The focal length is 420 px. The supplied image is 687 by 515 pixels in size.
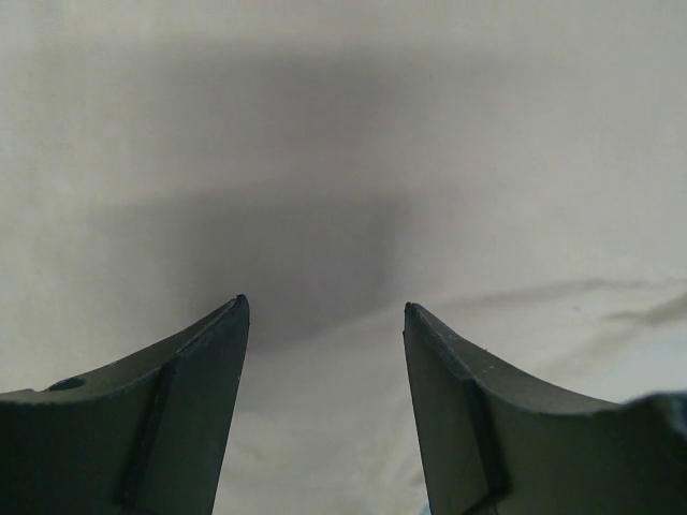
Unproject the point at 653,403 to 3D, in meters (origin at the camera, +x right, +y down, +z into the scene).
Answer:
(0.027, 0.012, 0.036)

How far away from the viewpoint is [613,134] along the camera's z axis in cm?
20.6

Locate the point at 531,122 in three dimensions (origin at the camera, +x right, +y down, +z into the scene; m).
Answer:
(0.084, -0.061, 0.184)

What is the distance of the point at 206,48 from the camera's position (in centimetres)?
12.7

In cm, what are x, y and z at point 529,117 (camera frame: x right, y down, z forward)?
(8.2, -6.2, 18.3)

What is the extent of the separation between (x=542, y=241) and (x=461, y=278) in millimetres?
51

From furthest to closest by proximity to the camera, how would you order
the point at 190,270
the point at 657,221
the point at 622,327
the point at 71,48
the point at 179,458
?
1. the point at 622,327
2. the point at 657,221
3. the point at 190,270
4. the point at 71,48
5. the point at 179,458

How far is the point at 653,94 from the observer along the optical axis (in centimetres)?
20.8

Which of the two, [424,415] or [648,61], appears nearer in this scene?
[424,415]

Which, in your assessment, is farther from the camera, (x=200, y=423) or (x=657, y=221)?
(x=657, y=221)

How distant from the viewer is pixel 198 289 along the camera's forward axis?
0.15 meters

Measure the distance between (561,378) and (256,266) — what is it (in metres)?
0.21

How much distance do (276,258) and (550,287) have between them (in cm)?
15.2

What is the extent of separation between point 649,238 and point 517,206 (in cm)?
11.1

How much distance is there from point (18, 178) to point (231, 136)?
6.2cm

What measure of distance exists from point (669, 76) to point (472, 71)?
4.80 inches

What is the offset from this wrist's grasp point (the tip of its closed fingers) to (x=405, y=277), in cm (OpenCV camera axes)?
(3.3, -1.0, 3.4)

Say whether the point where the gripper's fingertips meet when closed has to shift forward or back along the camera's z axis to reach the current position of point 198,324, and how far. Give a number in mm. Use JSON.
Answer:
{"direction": "back", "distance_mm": 33}

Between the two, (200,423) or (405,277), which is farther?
(405,277)

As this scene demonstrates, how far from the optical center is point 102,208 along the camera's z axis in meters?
0.13

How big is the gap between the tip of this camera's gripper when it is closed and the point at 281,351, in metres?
0.04

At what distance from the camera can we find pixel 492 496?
0.07 m

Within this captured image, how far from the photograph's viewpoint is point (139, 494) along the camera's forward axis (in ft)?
0.24

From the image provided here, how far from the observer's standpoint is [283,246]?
157 millimetres

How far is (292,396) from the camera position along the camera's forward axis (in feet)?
0.59

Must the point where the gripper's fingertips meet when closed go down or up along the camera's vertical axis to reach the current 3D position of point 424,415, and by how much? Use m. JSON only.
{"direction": "down", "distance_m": 0.025}

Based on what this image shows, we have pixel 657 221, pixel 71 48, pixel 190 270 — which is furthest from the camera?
pixel 657 221
